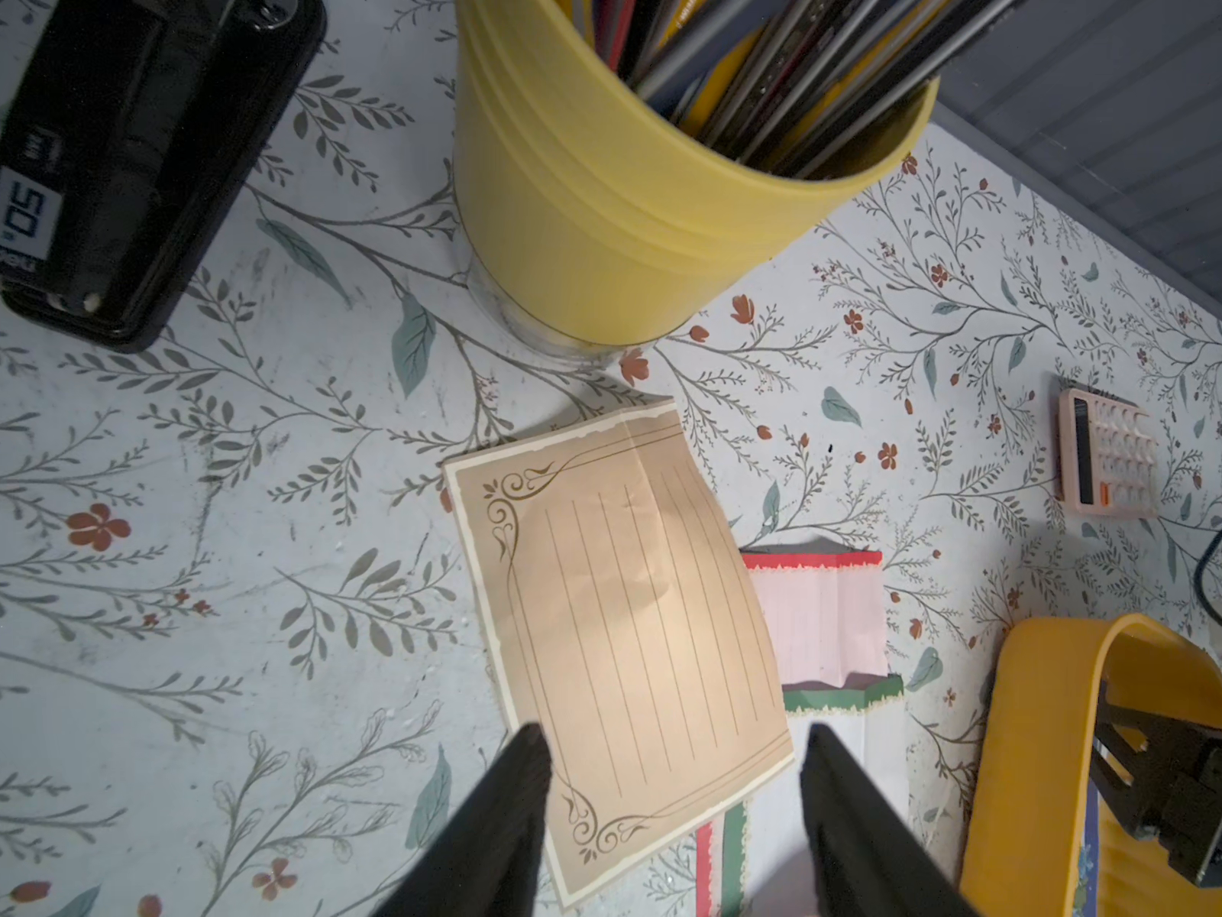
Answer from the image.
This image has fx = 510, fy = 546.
Nudging the pink calculator so it sits nearer the image's vertical centre line means moving it which way, right or left? left
If something struck the pink calculator on its left as seen in the photo, would the pink calculator move toward the middle or the edge of the frame? the edge
